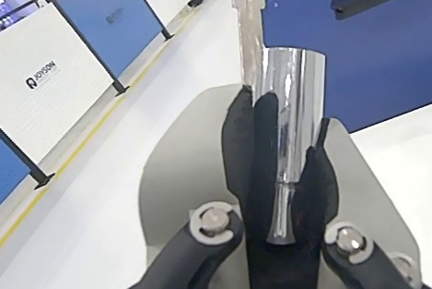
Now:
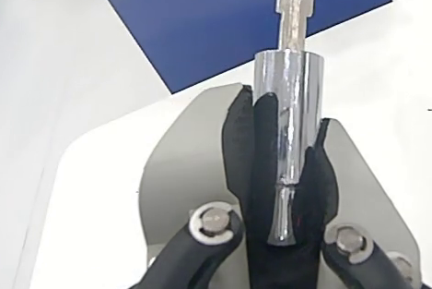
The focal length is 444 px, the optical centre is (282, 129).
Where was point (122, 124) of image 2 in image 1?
hidden
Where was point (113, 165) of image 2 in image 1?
hidden
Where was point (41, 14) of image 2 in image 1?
[221, 70]
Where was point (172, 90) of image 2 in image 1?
hidden
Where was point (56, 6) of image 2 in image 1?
[234, 63]
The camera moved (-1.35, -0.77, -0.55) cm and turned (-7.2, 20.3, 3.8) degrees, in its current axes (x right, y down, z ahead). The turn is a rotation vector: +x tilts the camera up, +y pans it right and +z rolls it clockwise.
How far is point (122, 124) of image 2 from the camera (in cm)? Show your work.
Same point in image 1: hidden, so can't triangulate
Depth by eye: about 66.2 cm
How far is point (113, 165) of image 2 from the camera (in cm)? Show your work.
Same point in image 1: hidden, so can't triangulate
Depth by eye: about 59.9 cm
